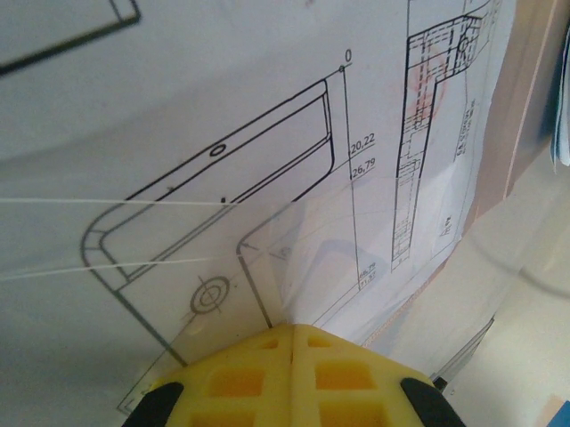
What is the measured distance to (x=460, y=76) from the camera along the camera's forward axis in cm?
9.3

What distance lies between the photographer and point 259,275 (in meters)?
0.07

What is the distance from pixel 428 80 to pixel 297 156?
41 mm

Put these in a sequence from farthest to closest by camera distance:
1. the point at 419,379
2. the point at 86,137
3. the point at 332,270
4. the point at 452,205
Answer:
the point at 452,205 > the point at 332,270 > the point at 419,379 > the point at 86,137

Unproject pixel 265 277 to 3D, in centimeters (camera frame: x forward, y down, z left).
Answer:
(7.7, 1.4, 0.4)

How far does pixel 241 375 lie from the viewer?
0.07m

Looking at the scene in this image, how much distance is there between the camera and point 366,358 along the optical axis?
7.2 centimetres

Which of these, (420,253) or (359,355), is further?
(420,253)

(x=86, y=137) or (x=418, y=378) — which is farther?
(x=418, y=378)

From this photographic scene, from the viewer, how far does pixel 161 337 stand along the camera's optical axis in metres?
0.07

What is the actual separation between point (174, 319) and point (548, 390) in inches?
25.93

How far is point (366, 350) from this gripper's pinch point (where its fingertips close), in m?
0.03

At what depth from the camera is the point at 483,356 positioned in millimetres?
574

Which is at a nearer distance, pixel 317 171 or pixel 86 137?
pixel 86 137

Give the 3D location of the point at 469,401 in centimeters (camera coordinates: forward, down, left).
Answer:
(59.3, 32.3, -31.5)

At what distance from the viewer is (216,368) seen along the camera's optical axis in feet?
0.23

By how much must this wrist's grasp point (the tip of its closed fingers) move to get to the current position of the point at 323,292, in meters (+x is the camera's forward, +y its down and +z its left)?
(0.004, -0.013, -0.009)

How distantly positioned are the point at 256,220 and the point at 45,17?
42 mm

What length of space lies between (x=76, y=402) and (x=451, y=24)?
10.8cm

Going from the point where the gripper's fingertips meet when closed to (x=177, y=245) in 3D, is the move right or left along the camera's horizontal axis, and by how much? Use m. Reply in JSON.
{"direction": "left", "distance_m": 0.020}

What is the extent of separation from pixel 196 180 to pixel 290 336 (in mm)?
47

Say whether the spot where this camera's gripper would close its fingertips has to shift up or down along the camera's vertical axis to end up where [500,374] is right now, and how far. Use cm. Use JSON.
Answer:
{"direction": "down", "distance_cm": 22.7}

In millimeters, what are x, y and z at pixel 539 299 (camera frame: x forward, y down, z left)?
(516, 129, -378)

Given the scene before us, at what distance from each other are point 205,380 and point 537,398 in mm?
658

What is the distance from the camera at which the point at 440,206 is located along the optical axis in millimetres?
125

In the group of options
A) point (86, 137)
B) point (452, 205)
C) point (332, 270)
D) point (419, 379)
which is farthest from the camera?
point (452, 205)

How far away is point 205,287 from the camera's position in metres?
0.07
